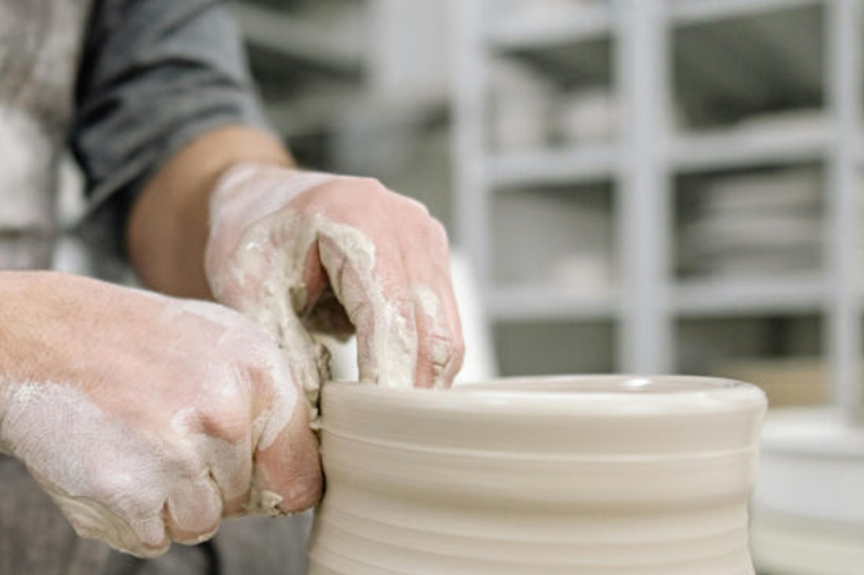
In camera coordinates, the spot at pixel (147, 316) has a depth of 580 millimetres.
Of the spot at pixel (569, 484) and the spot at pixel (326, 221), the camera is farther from the spot at pixel (326, 221).
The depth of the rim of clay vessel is 542 millimetres.
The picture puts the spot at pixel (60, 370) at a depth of 575 millimetres.
